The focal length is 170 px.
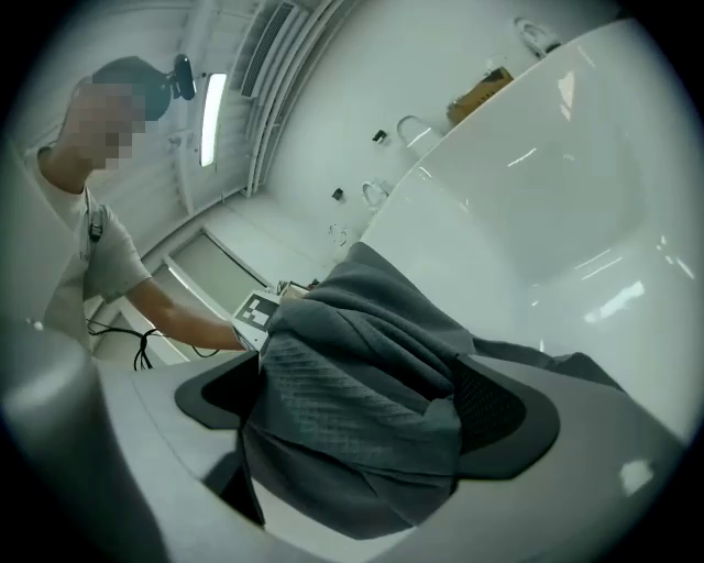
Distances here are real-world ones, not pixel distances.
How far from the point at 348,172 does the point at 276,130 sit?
1.385 metres

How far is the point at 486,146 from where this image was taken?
10.22 inches

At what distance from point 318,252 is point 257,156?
2017 mm

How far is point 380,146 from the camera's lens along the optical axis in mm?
1835

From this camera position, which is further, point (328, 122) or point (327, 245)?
point (327, 245)

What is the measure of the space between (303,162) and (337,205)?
3.018 ft

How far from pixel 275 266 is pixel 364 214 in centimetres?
172.0

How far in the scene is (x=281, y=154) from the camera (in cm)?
236.1

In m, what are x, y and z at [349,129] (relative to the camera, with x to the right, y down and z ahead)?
(-0.045, -1.952, 1.787)

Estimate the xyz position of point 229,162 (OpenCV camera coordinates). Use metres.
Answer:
(-1.995, -1.845, 2.010)

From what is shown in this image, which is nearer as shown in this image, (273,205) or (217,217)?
(217,217)

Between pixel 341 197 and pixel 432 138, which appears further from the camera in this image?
pixel 341 197

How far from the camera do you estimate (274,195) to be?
3041 millimetres

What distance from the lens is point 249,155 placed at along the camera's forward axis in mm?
2091

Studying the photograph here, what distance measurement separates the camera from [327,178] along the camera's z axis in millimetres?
2434

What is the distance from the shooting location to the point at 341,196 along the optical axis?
2.565 m

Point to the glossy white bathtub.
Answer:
(554, 219)

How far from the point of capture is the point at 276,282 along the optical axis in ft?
8.401
